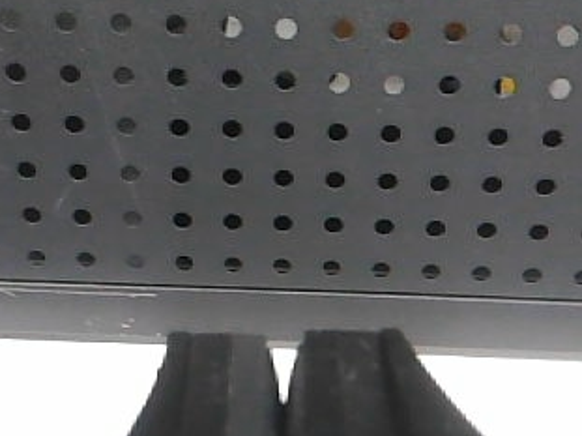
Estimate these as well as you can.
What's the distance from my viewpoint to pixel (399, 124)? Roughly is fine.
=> About 28 centimeters.
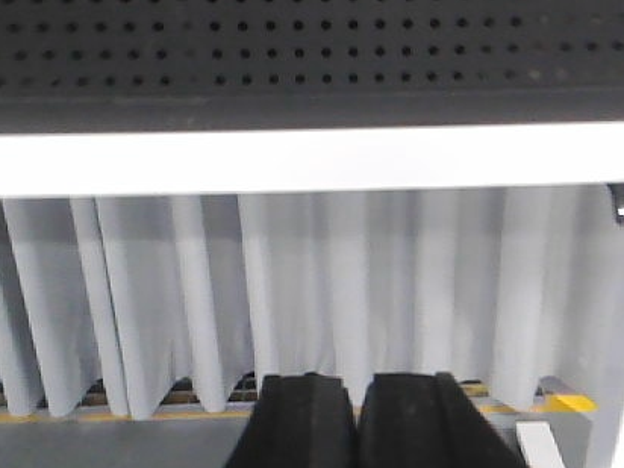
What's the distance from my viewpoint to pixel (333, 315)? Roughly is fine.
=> About 138 centimeters.
